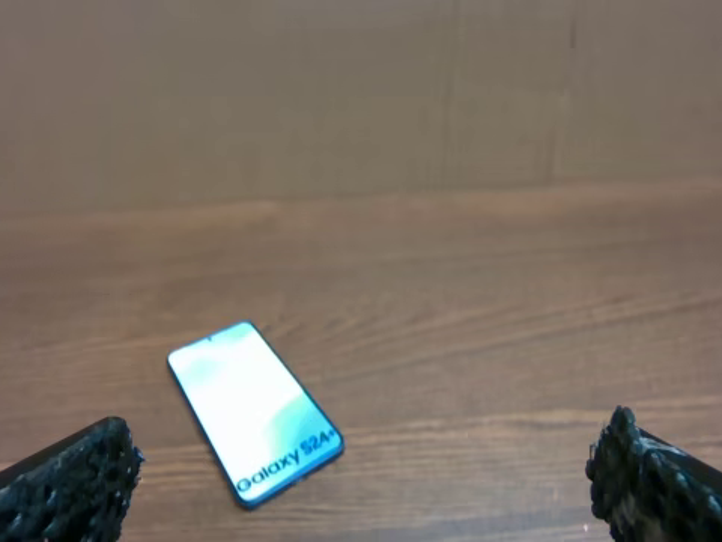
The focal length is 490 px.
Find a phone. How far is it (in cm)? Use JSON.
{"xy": [273, 435], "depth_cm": 32.7}
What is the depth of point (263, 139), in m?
0.59
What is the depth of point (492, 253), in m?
0.52
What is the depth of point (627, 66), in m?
0.59
